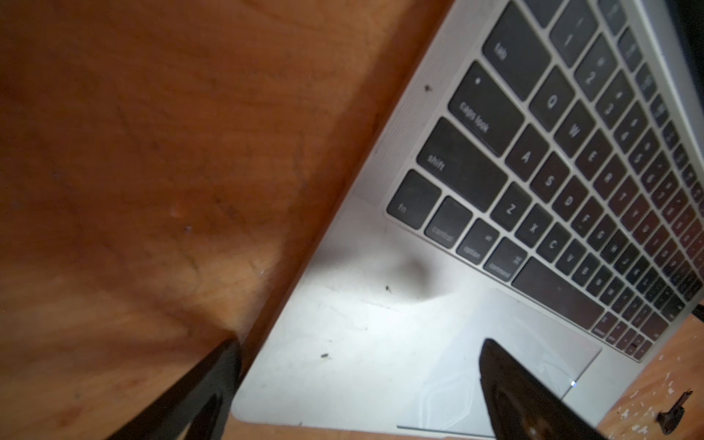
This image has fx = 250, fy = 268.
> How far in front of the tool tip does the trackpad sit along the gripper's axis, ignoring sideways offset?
0.042 m
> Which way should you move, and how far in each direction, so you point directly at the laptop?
0.071 m to the right, then 0.032 m up
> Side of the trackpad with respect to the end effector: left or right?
Right
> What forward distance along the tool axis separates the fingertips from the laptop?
0.034 m
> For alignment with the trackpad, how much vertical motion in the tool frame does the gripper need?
0.062 m down
